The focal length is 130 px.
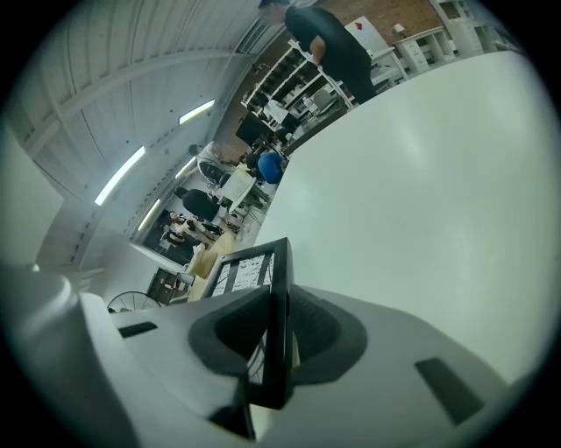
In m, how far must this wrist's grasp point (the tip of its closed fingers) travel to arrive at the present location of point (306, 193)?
0.167

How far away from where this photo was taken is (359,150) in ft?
0.562

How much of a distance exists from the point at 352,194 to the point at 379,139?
0.352ft

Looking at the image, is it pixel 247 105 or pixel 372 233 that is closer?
pixel 372 233

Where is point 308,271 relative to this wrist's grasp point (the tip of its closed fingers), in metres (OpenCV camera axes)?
(0.038, 0.000, 0.030)

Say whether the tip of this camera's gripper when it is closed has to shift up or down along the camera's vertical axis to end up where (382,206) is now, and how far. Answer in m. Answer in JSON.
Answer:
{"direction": "up", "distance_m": 0.069}

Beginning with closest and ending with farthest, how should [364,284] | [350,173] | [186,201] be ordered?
[364,284] < [350,173] < [186,201]

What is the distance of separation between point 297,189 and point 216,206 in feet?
7.816

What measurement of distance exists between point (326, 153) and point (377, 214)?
192mm

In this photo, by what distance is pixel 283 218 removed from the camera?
9.42 inches

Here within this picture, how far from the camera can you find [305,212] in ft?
0.652

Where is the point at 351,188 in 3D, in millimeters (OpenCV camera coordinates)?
(90, -43, 152)

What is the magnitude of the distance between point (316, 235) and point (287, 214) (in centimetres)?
8.9

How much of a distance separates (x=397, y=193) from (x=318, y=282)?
11.6cm

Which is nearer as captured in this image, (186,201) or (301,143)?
(301,143)

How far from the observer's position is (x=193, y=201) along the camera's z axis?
6.524 feet

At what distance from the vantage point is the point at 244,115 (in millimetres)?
3349

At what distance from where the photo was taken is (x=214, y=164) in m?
1.764

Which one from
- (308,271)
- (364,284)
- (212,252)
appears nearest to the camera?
(364,284)

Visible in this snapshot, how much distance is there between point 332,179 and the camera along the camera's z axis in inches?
7.44

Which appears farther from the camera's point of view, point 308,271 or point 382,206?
point 308,271

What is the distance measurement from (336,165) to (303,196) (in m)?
0.076

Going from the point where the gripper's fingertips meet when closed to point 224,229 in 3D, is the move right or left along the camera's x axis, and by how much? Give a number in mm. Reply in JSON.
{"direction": "left", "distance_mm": 1071}

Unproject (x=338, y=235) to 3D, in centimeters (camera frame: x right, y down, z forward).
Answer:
(6.2, 1.4, 13.2)

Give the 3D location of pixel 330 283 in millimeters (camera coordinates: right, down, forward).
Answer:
(46, 56, 112)

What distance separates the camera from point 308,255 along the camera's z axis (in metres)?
0.148

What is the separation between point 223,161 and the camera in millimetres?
1848
